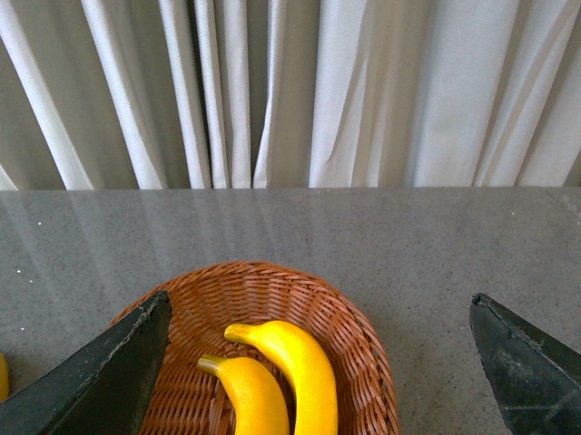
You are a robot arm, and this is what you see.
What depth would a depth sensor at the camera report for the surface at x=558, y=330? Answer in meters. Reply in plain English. The camera's distance to the surface at x=558, y=330 comes out to 0.380 m.
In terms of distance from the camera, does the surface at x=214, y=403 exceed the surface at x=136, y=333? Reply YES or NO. YES
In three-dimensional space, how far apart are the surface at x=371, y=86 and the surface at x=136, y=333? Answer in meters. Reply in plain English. Between the surface at x=371, y=86 and the surface at x=136, y=333, the distance is 0.531 m.
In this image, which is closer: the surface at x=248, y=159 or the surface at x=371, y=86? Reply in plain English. Of the surface at x=248, y=159 and the surface at x=371, y=86, the one in front from the camera's view is the surface at x=371, y=86.
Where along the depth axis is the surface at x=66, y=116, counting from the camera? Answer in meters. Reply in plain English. The image puts the surface at x=66, y=116 at a depth of 0.589 m.
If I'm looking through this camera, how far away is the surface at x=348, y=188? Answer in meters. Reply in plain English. From the look of it, the surface at x=348, y=188 is 0.650 m from the camera.
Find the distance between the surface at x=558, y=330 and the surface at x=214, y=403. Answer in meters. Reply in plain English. A straight line from the surface at x=558, y=330 to the surface at x=214, y=403 would be 0.359 m long.
